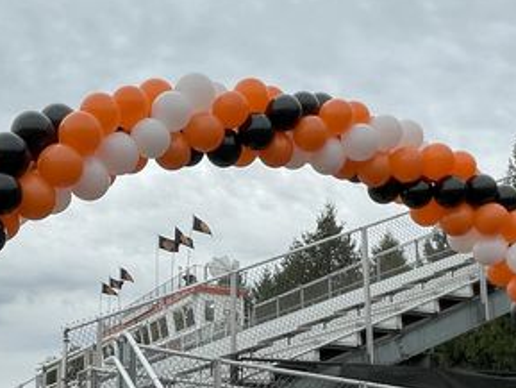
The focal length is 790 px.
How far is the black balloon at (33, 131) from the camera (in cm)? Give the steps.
Endpoints: (20, 113), (45, 148)
Real size ~ 21.3 cm
Apparent size = sqrt((45 - 20)**2 + (148 - 113)**2) = 43 px
Depth = focal length * real size / apparent size = 790 * 21.3 / 43 = 391.3 cm
